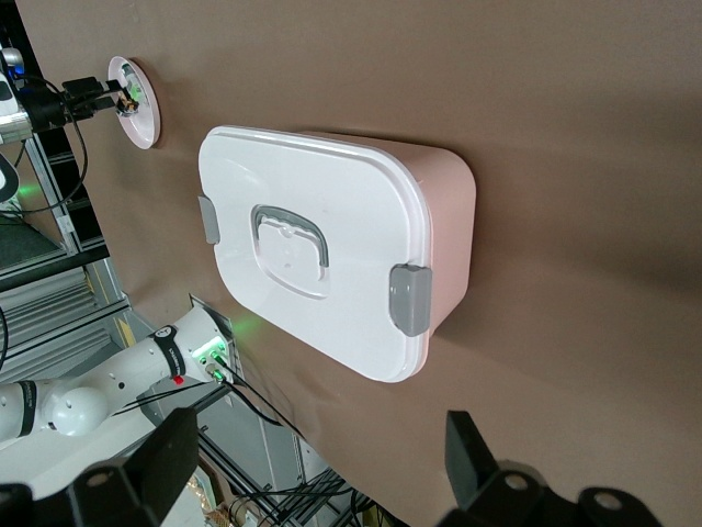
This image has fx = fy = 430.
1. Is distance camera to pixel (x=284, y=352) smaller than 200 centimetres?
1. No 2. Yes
2. Yes
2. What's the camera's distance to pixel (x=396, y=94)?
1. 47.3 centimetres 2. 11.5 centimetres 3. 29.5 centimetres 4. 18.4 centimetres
1. 47.3 centimetres
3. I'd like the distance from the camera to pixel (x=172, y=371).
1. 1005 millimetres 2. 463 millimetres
1. 1005 millimetres
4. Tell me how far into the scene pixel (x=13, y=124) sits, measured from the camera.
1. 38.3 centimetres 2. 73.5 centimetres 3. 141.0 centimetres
2. 73.5 centimetres
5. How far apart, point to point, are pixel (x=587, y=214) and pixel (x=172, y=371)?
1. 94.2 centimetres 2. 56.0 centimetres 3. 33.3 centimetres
1. 94.2 centimetres
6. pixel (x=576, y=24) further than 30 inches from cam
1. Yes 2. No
2. No
